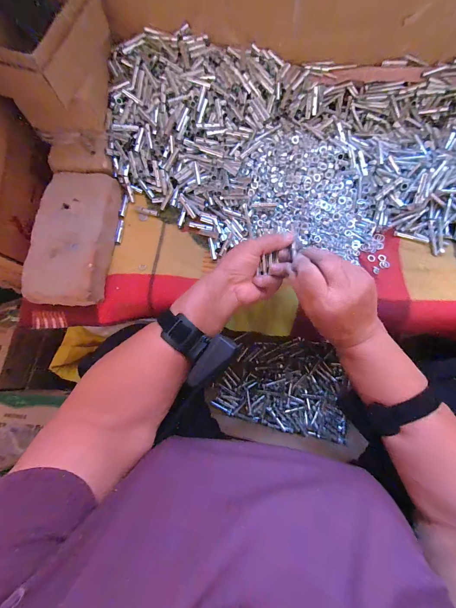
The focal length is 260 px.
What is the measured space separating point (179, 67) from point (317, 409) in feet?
2.44

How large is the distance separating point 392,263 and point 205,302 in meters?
0.33

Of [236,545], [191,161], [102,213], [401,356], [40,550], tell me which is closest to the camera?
[40,550]

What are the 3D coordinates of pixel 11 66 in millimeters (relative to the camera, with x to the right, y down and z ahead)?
(-349, -383, 424)

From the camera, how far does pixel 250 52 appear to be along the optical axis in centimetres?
48.8

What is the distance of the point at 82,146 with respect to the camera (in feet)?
1.52

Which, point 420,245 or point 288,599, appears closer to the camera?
point 288,599

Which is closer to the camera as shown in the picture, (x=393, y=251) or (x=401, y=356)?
(x=401, y=356)

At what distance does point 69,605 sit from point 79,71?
0.60 m

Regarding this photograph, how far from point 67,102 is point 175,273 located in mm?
295

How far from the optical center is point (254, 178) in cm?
45.5

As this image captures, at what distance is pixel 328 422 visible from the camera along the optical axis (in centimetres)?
61.1

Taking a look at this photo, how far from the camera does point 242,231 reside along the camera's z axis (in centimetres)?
46.1

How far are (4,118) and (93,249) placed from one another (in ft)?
0.85

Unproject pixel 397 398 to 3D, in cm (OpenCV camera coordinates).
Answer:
(18.5, 10.3, 28.7)

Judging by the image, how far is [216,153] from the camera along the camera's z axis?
47.0 cm

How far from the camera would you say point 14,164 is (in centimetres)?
44.7

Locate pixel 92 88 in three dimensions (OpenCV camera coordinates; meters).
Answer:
(-0.219, -0.350, 0.426)

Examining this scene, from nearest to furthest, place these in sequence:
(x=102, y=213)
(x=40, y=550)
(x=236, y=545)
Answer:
(x=40, y=550) → (x=236, y=545) → (x=102, y=213)

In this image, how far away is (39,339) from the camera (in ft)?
2.07

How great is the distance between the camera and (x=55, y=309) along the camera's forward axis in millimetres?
450

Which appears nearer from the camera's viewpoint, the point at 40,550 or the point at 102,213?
the point at 40,550

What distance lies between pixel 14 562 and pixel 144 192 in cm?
50.6
